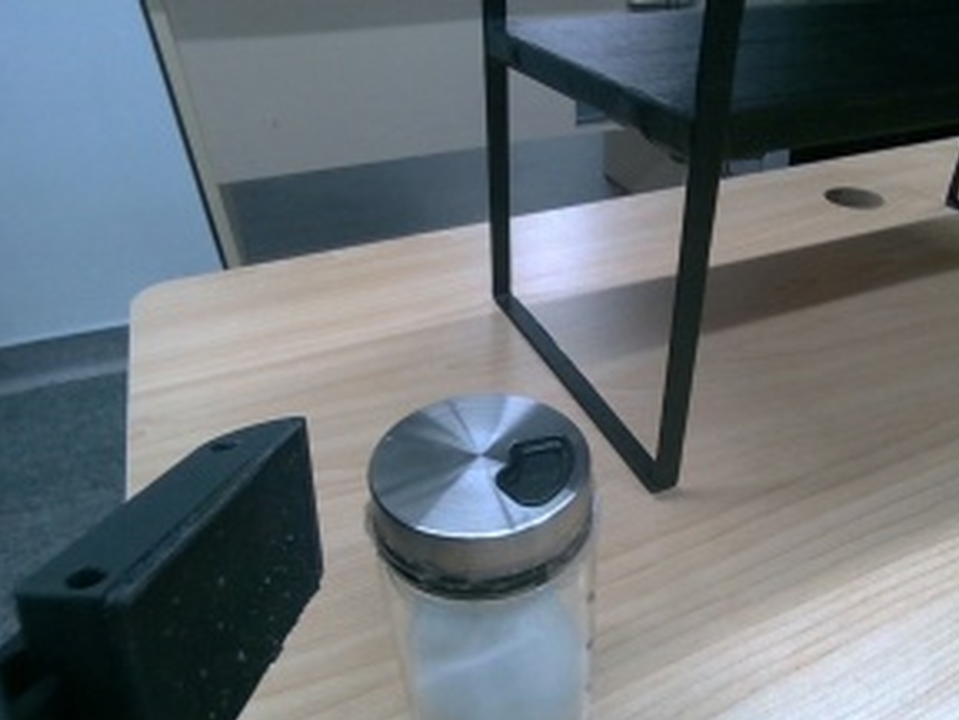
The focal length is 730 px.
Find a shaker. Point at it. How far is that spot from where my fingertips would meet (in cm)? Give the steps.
Where the fingertips would meet: pixel (631, 448), depth ≈ 11.4 cm
Shaker: pixel (481, 601), depth ≈ 20.8 cm
Ahead = object depth − fingertip depth = 20.8 − 11.4 = 9.4 cm
Right of the fingertips ≈ -3.5 cm
Down from the fingertips ≈ 5.0 cm
Distance = √(ahead² + right² + down²) = √(9.4² + (-3.5)² + 5.0²) = 11.2 cm
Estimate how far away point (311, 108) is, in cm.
154.0
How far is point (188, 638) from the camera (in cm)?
6.8
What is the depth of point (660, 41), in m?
0.40
